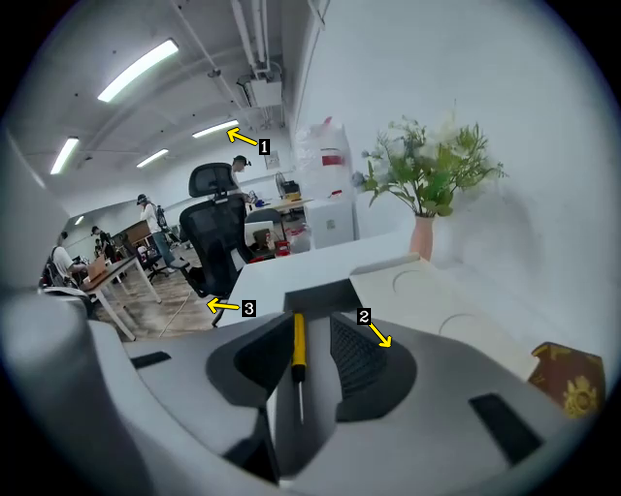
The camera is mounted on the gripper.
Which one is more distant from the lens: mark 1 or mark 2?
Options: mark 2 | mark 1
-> mark 1
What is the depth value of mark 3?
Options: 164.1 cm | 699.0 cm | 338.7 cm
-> 164.1 cm
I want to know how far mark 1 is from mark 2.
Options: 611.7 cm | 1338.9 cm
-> 611.7 cm
